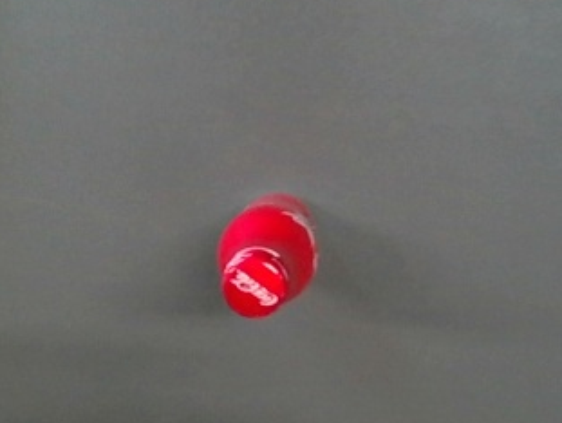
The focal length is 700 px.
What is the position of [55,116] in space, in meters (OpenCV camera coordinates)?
(-0.150, -0.062, 0.467)

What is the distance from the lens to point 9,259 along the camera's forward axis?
1.563 ft

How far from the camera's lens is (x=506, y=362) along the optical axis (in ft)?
1.540

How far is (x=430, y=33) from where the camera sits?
454 mm

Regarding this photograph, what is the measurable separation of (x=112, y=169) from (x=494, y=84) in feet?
0.839

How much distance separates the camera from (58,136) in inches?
18.43

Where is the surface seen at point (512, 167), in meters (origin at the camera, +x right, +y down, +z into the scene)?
(0.152, -0.028, 0.459)

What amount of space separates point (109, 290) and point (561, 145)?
316mm

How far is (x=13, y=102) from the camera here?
468 millimetres

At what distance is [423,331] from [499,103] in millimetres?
158

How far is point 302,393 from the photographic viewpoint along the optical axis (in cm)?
47.6

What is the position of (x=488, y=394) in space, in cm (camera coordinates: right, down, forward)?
(14.3, 12.7, 47.2)

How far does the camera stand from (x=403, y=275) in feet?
1.533

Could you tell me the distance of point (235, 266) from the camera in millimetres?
296

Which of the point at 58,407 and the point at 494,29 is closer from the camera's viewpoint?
the point at 494,29

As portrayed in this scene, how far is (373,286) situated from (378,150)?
90 mm

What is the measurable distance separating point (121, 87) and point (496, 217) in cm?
26.1

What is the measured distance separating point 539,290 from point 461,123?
0.405 ft

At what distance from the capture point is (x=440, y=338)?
0.470 m
